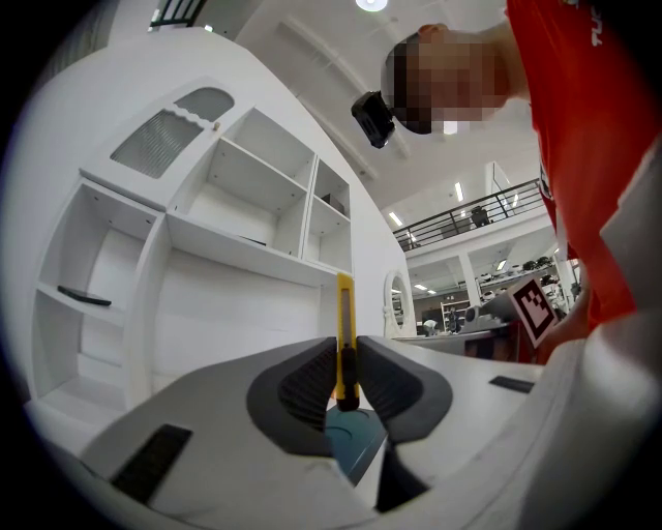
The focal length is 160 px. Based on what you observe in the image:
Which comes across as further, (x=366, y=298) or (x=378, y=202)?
(x=378, y=202)

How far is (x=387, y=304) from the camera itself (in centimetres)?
125.2

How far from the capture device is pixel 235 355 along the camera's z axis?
443mm

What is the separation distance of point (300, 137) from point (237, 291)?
1.215 metres

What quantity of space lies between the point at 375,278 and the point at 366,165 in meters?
4.367

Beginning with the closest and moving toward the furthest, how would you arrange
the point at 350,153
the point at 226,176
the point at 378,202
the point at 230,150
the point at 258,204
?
the point at 230,150, the point at 226,176, the point at 258,204, the point at 350,153, the point at 378,202

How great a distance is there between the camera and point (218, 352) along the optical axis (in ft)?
1.329

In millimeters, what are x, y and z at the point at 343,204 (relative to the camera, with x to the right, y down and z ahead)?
(55, -330, 811)

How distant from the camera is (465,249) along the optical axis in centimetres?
270.4

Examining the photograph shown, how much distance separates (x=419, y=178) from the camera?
414.9cm

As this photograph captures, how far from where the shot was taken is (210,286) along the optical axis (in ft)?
1.446

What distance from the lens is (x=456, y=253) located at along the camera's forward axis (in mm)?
2837

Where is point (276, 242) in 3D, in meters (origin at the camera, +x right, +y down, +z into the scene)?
(-0.243, -0.096, 0.639)

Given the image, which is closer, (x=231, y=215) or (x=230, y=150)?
(x=230, y=150)

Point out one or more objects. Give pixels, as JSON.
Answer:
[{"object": "yellow utility knife", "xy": [342, 331]}]

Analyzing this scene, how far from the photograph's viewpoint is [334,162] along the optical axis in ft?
4.327

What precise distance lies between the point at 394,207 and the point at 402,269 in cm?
383.7

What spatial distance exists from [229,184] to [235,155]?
5.68 inches
